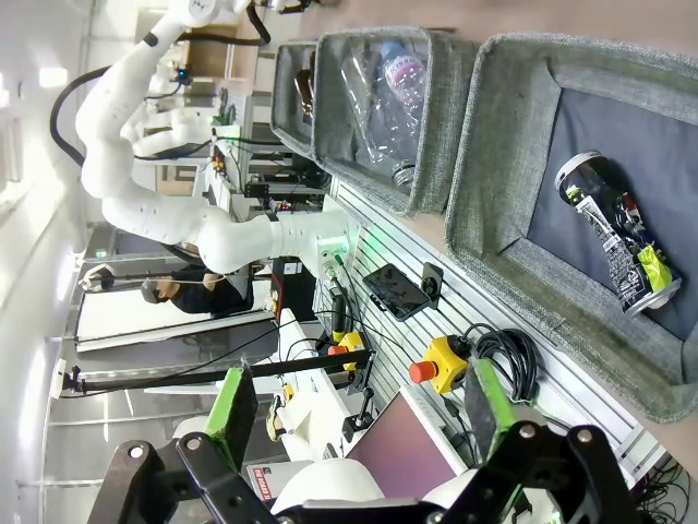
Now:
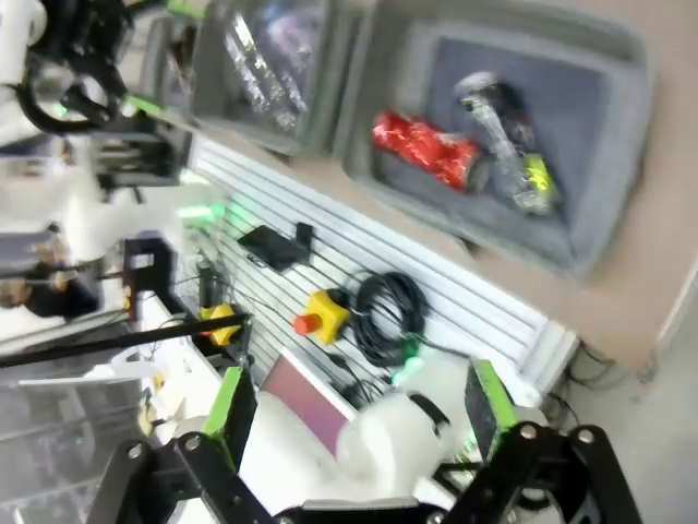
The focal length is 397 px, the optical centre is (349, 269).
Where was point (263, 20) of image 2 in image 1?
[381, 56]
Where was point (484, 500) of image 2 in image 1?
on the gripper
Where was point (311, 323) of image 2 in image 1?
[426, 371]
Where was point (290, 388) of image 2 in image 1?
[403, 426]
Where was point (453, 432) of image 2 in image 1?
[532, 515]
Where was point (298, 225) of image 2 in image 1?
[427, 266]
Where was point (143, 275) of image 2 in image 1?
[289, 285]
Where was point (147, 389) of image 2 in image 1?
[278, 397]
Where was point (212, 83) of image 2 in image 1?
[333, 123]
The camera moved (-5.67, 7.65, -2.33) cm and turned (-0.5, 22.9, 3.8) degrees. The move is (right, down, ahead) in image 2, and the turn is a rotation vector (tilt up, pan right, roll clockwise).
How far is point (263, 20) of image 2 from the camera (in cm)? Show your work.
Same point in image 1: (381, 56)
Lens distortion: too large to triangulate
Depth ≈ 57.8 cm
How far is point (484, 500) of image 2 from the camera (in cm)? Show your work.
Same point in image 1: it moves with the camera, so can't triangulate
Depth ≈ 7.2 cm
